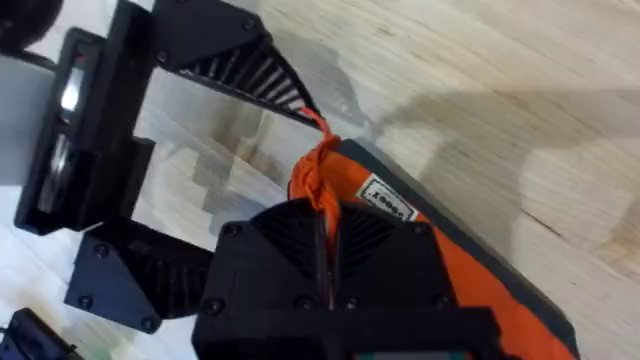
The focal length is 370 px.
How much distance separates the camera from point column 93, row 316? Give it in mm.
379
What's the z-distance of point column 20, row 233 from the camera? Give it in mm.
398
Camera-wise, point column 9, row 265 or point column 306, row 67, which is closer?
point column 306, row 67
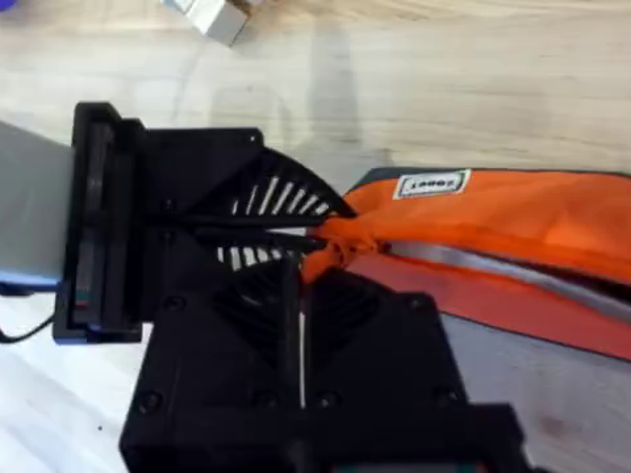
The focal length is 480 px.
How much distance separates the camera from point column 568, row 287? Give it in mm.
224
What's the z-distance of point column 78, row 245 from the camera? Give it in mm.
180
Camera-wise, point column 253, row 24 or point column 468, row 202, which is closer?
point column 468, row 202
